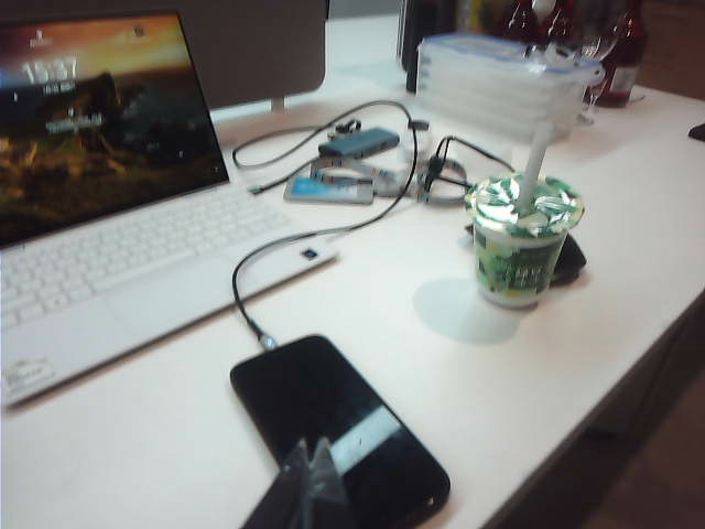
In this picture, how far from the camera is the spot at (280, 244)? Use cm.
The camera is 51.2 cm from the spot at (280, 244).
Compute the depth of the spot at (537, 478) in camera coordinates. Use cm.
About 32.1 cm from the camera.
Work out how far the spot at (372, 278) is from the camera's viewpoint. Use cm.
About 48.1 cm.
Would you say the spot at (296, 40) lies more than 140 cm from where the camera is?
Nope
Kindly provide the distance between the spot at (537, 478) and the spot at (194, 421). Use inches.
Straight line: 8.9 in.
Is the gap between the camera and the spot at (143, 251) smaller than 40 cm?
Nope
